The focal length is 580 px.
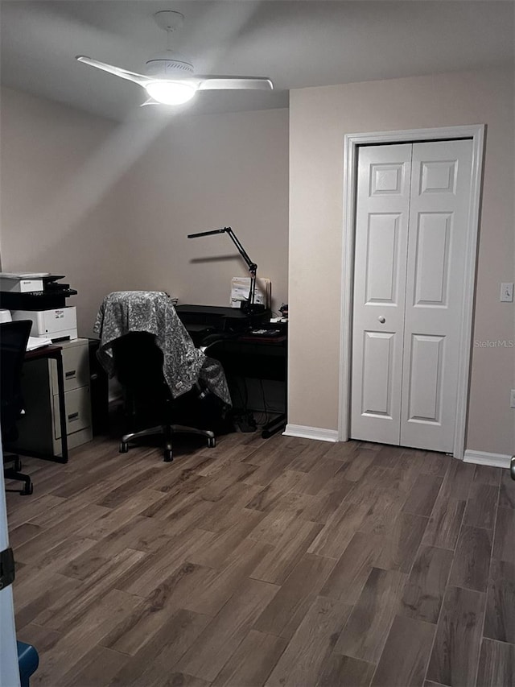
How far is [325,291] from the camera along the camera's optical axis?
394 cm

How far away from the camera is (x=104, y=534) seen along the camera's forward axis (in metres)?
2.76

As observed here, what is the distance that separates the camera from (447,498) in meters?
3.17

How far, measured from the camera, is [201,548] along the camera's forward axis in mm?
2648

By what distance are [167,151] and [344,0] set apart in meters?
2.76

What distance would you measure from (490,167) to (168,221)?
2.65 m

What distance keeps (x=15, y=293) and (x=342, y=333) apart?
2131 mm

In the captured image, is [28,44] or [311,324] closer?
[28,44]

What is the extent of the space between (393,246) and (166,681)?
282 cm

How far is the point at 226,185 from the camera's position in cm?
469

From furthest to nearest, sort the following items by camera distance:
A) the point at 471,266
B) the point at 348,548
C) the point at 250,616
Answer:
the point at 471,266 → the point at 348,548 → the point at 250,616

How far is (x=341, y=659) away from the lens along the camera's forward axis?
1951mm

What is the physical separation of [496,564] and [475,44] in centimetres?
249

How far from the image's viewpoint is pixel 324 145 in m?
3.80

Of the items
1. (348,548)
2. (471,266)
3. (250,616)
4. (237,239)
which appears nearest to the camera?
(250,616)

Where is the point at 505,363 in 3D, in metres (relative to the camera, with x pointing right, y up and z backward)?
(1.50, -0.12, -3.52)

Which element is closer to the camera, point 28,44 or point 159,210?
point 28,44

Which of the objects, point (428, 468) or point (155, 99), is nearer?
point (155, 99)

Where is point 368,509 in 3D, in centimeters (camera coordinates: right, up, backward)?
(58, -86, -304)

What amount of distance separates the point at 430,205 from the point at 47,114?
275 cm

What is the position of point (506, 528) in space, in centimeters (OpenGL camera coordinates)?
(121, -90, -283)

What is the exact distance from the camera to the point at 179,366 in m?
3.62

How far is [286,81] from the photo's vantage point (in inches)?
142
